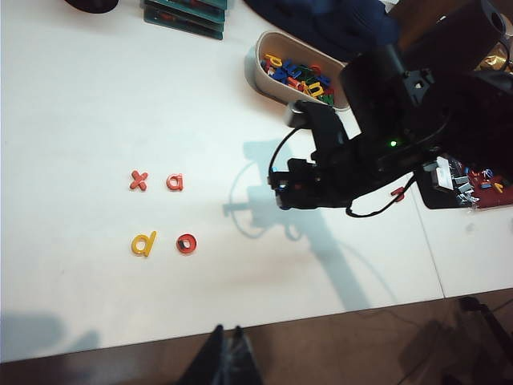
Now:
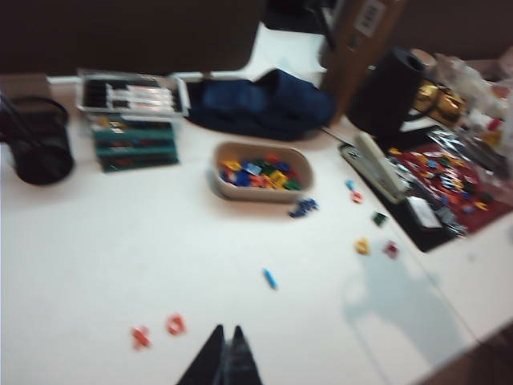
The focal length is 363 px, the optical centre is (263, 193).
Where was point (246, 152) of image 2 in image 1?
[292, 52]
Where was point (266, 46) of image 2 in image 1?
out of view
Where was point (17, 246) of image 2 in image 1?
[45, 59]
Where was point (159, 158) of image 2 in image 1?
[204, 26]
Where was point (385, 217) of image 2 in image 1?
hidden
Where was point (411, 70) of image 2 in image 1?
[490, 25]
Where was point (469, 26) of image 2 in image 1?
out of view
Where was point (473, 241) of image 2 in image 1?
[477, 216]
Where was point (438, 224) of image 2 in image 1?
[451, 187]
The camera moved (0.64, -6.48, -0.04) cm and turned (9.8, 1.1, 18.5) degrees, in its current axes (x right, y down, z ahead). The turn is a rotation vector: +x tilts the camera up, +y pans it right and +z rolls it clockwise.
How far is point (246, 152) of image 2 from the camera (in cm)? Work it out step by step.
In image 1: (292, 52)
Lens distortion: small
Corrected for the turn = (292, 52) rotated by (-9.8, -1.1, -18.5) degrees = (250, 118)
Disparity in y = 118 - 152 = -34 px
Pixels from centre = 118 - 193 = -75 px
Depth = (focal length * move down - pixels from centre * move ahead) / disparity = (363 * (-6.48) - (-75) * (-0.04)) / (-34) = (-2352.24 - 3) / (-34) = -2355.24 / (-34) = 69.3 cm
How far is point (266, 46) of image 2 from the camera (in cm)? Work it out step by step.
In image 1: out of view, so can't triangulate
Depth by eye ~ 100.7 cm
